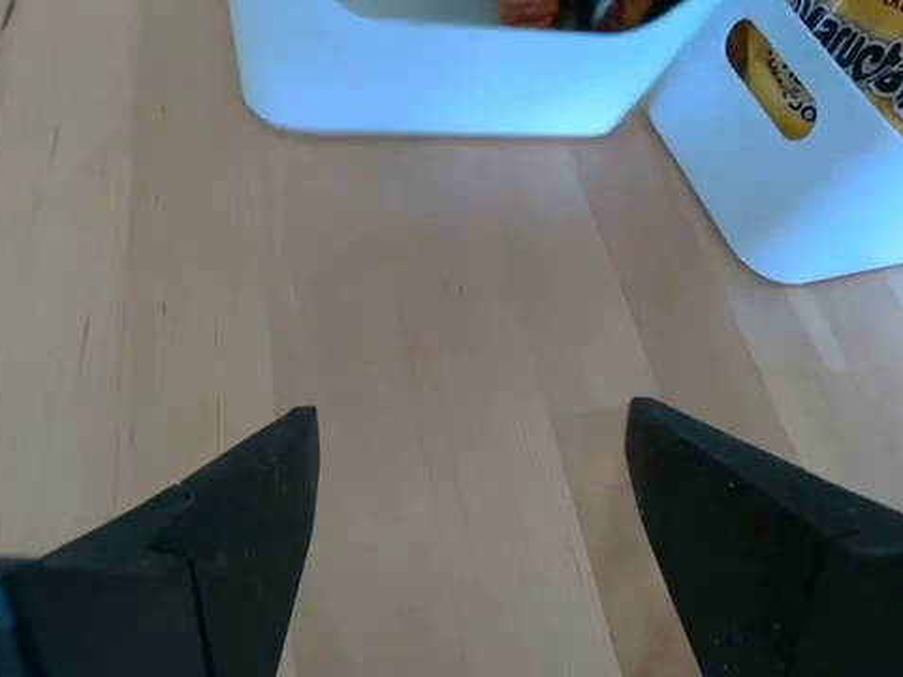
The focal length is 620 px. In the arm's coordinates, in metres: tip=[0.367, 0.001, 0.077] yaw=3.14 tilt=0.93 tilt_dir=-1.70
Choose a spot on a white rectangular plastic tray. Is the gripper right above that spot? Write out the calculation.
White rectangular plastic tray: pixel (828, 207)
Where the gripper would land: (393, 548)
Offset right in the picture ≈ 0.158 m
Offset up in the picture ≈ 0.121 m
Picture right, in the arm's axes = (cos(yaw), sin(yaw)) = (cos(3.14), sin(3.14)) = (-1.000, 0.002)
Picture up, in the arm's axes = (-sin(yaw), cos(yaw)) = (-0.002, -1.000)
Move = offset right · picture right + offset up · picture up = 0.158 · (-1.000, 0.002) + 0.121 · (-0.002, -1.000) = (-0.158, -0.121) m
Goal = tip + move = (0.367, 0.001) + (-0.158, -0.121) = (0.209, -0.120) m
Length of the move = √((-0.158)² + (-0.121)²) = 0.199 m
Lined up (within 0.02 m)? 0.199 ≥ 0.02, so no
